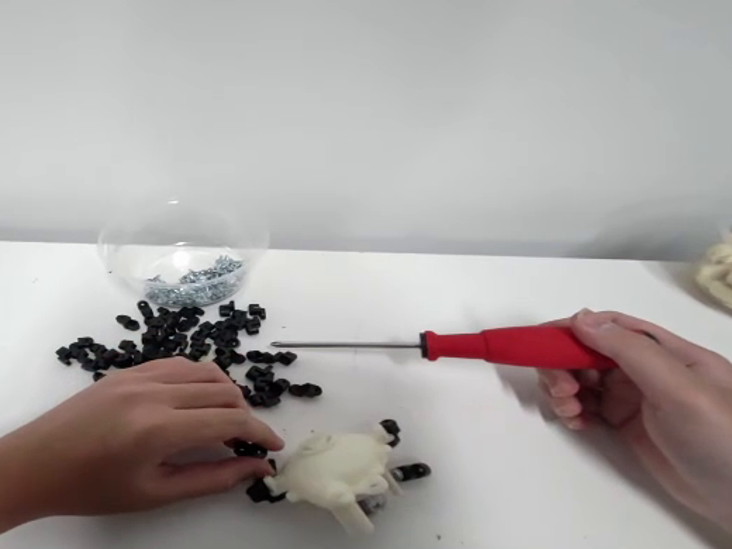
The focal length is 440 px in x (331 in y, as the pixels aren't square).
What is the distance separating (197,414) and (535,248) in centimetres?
41.8

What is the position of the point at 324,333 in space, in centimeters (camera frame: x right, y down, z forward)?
(-3.3, 6.1, 35.3)

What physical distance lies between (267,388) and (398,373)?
0.10 meters

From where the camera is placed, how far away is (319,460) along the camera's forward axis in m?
0.24

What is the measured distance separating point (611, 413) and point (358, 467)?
0.605 feet

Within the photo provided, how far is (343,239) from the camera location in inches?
17.94

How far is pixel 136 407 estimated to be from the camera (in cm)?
19.4

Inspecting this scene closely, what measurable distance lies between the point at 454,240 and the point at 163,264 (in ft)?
0.94

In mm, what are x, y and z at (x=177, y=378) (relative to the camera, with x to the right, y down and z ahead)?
(-101, 78, 225)

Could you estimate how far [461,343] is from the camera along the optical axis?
0.31 m

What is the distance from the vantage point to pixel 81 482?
0.18 meters

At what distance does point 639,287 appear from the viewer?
472 millimetres

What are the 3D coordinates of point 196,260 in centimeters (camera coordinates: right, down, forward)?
(-15.2, -1.8, 38.3)

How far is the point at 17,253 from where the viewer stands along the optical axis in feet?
1.13

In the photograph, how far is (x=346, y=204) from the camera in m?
0.44

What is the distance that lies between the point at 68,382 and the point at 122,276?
0.13 meters

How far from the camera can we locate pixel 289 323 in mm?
355
